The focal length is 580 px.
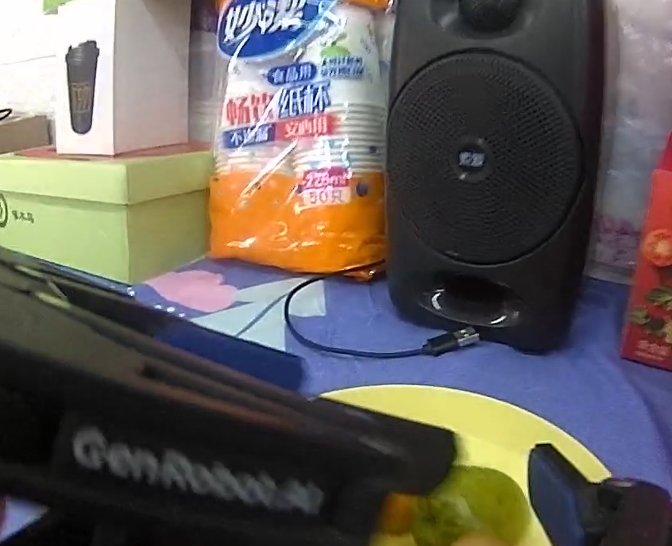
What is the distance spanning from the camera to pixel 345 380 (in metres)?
0.314

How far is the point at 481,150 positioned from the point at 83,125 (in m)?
0.369

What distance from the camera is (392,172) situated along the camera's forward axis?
34.6cm

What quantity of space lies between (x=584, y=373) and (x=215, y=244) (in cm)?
29.0

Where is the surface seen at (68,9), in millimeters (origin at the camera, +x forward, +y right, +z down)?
(476, -259, -248)

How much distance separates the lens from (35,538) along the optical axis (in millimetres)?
70

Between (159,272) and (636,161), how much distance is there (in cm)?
37.4

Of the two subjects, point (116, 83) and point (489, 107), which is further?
point (116, 83)

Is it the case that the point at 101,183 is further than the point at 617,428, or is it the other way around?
the point at 101,183

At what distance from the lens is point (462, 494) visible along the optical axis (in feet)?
0.627

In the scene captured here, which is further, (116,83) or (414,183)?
(116,83)

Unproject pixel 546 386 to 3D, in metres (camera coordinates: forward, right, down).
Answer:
(0.294, 0.111, 0.060)

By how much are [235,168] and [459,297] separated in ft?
0.654

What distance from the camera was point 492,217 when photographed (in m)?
0.313

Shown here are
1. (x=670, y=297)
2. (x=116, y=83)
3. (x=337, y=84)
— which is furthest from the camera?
(x=116, y=83)

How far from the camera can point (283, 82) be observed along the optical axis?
1.387 feet

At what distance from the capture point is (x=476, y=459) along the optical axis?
9.76 inches

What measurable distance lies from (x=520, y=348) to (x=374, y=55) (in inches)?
9.47

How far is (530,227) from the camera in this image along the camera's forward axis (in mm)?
302

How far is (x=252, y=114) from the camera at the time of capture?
0.434 metres

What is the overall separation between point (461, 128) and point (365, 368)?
0.143m

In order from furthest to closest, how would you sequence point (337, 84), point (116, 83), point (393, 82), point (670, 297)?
point (116, 83)
point (337, 84)
point (393, 82)
point (670, 297)

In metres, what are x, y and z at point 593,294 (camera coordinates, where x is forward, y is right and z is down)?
(0.390, 0.182, 0.014)
